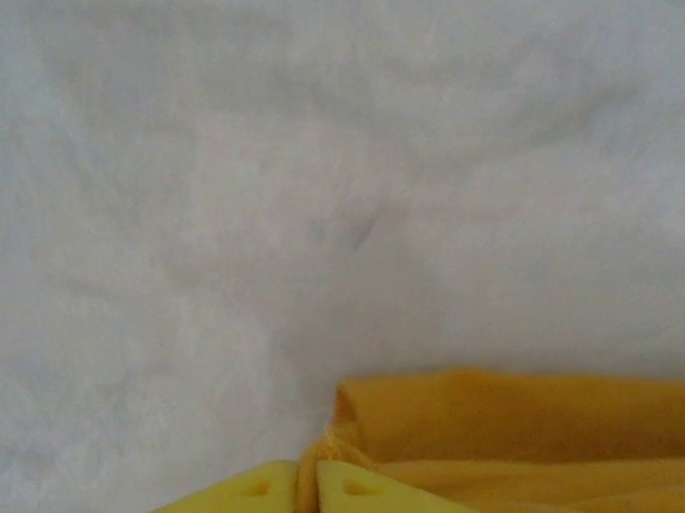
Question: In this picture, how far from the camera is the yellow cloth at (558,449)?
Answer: Close to 0.151m.

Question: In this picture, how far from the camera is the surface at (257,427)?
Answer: Close to 0.160m.

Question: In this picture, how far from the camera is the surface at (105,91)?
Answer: Close to 0.158m.

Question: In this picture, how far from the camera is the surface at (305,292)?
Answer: Close to 0.158m.

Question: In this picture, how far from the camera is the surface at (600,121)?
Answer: Close to 0.155m.

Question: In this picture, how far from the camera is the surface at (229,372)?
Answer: Close to 0.160m.

